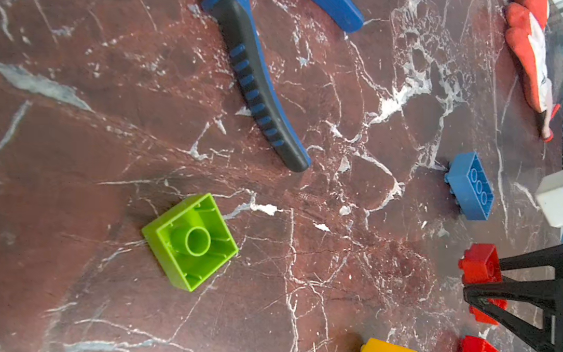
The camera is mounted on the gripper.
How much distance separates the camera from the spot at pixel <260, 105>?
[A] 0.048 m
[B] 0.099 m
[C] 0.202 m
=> [C] 0.202 m
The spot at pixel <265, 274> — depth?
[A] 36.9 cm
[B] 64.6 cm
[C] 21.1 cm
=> [C] 21.1 cm
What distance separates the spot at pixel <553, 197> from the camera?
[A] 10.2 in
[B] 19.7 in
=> [A] 10.2 in
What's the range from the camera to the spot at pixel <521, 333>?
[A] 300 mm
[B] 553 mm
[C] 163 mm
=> [A] 300 mm
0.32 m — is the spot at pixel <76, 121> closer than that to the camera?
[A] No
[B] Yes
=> [B] Yes
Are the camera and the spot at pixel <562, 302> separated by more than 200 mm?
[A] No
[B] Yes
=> [B] Yes
